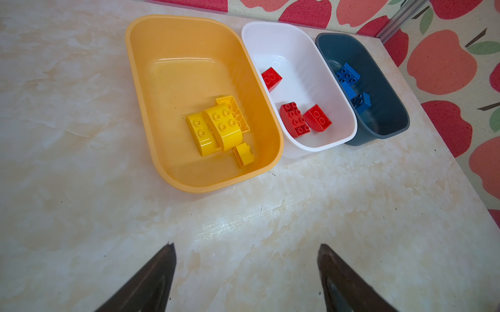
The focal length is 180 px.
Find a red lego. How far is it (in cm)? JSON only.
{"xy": [294, 121], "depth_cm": 31.4}
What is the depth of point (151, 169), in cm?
23.4
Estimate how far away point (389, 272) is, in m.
0.296
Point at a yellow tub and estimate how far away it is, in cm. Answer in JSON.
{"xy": [191, 65], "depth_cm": 31.0}
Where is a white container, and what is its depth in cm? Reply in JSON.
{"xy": [280, 47], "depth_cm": 37.6}
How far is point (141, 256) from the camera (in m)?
0.199
